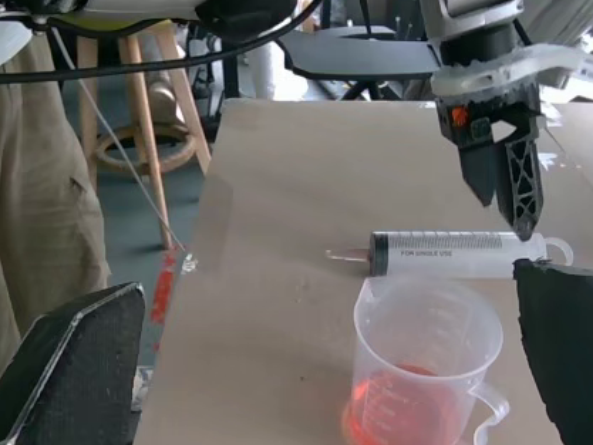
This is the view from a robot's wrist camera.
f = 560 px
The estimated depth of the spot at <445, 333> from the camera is 12.7 in.
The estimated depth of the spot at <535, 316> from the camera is 3.9 in.
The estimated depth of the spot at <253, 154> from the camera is 23.9 in.
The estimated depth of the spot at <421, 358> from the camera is 13.0 in.
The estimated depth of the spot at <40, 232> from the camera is 31.9 in.
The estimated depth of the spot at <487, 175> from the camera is 15.1 in.
